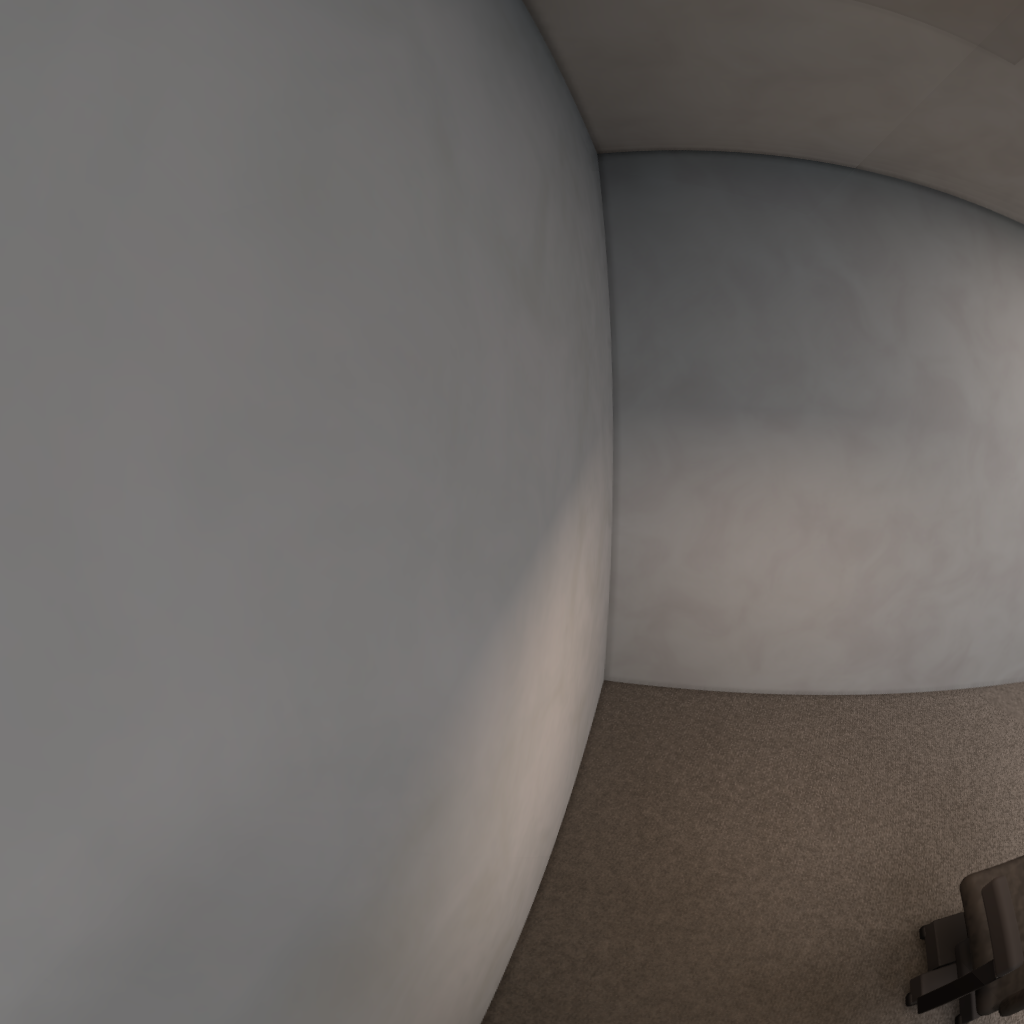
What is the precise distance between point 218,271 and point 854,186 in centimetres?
251.2

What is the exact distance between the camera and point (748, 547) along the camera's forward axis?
6.714 feet

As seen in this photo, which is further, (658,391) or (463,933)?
(658,391)

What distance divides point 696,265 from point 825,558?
1.62 m

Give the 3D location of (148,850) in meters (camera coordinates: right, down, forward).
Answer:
(-0.225, 0.209, 0.144)

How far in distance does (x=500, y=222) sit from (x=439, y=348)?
31.8 cm

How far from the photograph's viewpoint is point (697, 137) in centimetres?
131.6

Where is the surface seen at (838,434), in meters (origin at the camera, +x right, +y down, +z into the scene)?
(1.581, -0.375, 1.696)

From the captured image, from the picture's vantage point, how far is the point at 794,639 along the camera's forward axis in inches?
82.99

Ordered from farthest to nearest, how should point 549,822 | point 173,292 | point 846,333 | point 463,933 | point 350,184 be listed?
1. point 846,333
2. point 549,822
3. point 463,933
4. point 350,184
5. point 173,292

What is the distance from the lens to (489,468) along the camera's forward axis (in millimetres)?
642

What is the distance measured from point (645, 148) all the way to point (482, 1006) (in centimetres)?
350.3

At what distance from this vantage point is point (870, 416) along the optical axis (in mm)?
1601

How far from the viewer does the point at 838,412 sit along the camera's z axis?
65.45 inches

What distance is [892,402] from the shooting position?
60.22 inches

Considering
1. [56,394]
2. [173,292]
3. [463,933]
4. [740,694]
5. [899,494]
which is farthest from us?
[740,694]

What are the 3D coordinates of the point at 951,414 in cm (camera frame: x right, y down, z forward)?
(224.8, -49.9, 139.8)

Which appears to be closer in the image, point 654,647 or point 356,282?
point 356,282

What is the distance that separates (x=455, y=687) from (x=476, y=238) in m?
0.63

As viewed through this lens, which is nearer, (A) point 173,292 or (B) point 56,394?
(B) point 56,394

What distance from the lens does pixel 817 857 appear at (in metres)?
1.19

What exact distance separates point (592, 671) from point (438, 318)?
1.90m

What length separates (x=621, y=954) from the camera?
1.02 metres
